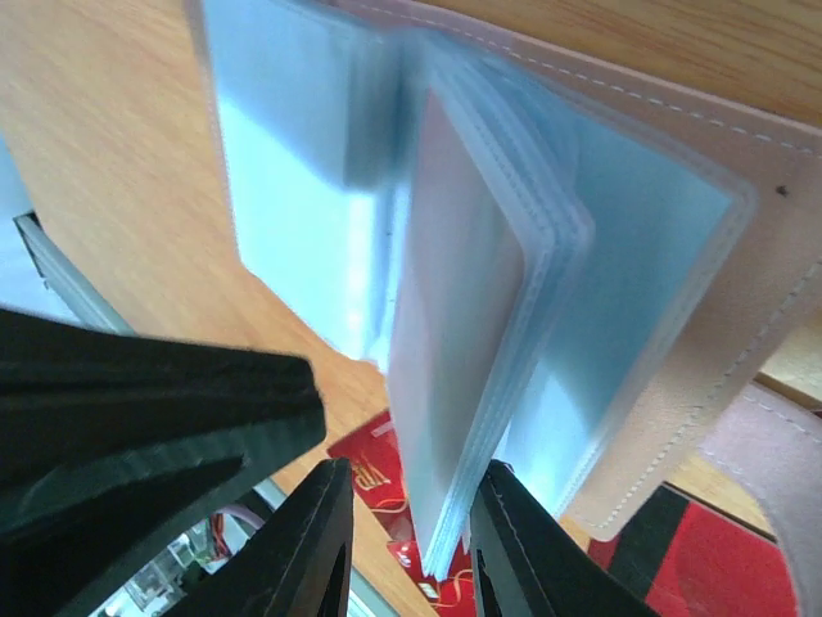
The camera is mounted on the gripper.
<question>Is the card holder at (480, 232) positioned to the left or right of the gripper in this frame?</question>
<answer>Right.</answer>
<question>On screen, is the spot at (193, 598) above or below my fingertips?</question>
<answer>Below.</answer>
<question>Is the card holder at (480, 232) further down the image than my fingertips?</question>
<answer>No.</answer>
